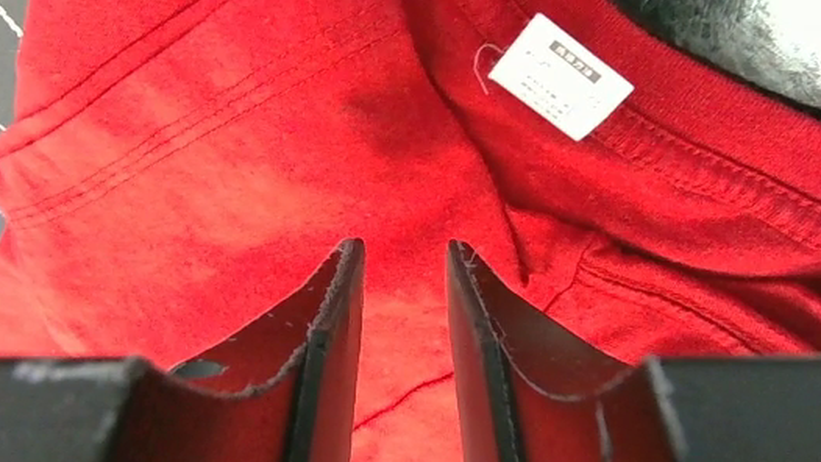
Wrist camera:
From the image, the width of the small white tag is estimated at 0.018 m.
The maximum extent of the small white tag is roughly 0.026 m.
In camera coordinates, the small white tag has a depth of 0.132 m.
